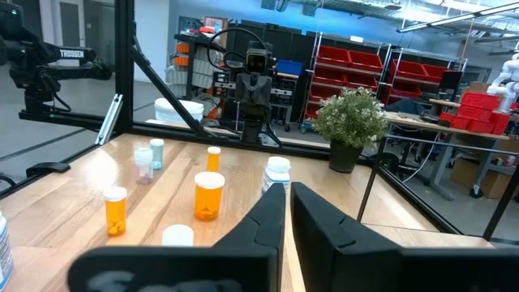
Input: To swap the small orange bottle located at (116, 194) and the white bottle located at (276, 174), which way should someone at the camera slide the small orange bottle located at (116, 194), left or right?
Output: right
Input: Approaching the white bottle located at (276, 174) to sweep it apart from the white cap located at (177, 234): come at it from the right or left, in camera terms?
Output: left
Input: With two side-by-side cameras at this spot, which would have the bigger pixel offset between views: the white cap located at (177, 234) or the white bottle located at (276, 174)?
Output: the white cap
Input: A hand reaching in from which edge of the photo is more likely to knock the small orange bottle located at (116, 194), left or right?
Output: left
Input: Of the white cap located at (177, 234) and the white bottle located at (276, 174), is the white bottle located at (276, 174) the one that isn't nearer the camera?
Output: yes
Input: Scanning the photo from its right edge to its left, does the centre come after or before the white cap located at (177, 234)?
Output: before
